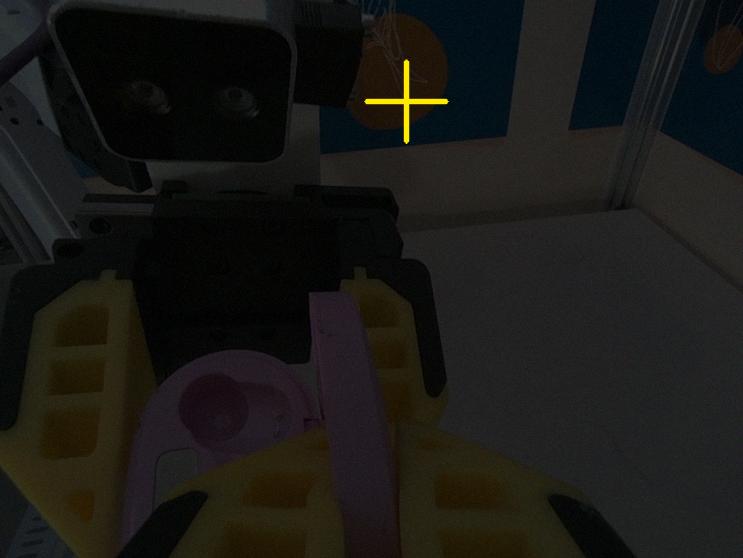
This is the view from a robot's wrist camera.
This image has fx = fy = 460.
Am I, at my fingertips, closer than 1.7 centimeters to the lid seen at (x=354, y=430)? no
